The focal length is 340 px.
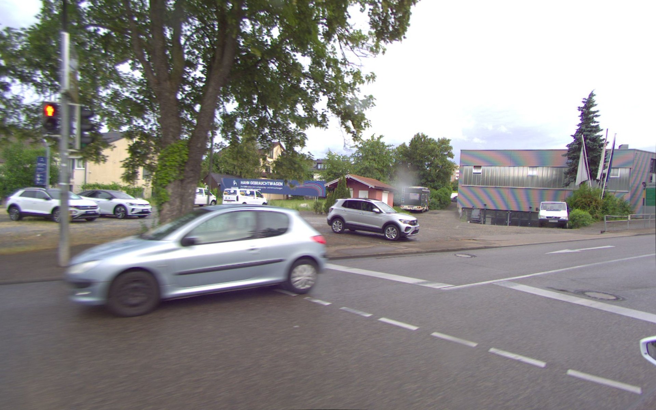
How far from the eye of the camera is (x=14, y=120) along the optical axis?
34.0 ft

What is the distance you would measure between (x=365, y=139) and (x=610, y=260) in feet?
178

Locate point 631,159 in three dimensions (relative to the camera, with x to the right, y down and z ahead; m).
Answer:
(32.27, -4.99, 36.01)

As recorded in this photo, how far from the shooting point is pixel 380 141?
6209 centimetres

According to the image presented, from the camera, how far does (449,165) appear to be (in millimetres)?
61264

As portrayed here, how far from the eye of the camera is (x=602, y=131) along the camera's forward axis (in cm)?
2968

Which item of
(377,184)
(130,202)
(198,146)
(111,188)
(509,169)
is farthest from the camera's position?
(509,169)

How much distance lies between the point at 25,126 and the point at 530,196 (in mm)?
43970

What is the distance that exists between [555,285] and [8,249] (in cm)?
1187

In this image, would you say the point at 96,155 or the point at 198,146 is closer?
the point at 198,146

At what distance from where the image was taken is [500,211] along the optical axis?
134ft

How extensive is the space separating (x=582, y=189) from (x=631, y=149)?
11757 mm

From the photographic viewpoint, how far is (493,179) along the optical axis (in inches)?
1622

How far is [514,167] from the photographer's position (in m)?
40.2

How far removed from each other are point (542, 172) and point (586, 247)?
32037 millimetres

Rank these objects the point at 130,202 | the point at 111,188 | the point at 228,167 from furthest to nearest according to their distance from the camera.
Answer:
1. the point at 228,167
2. the point at 111,188
3. the point at 130,202

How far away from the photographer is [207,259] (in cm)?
475

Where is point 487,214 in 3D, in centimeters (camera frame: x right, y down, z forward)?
(2013, 88, 4311)

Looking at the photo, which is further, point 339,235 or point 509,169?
point 509,169

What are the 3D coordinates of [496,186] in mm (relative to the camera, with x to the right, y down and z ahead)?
(20181, -2488, 40989)

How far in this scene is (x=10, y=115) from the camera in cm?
1017

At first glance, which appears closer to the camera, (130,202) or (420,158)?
(130,202)

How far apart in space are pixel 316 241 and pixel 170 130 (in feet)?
19.0
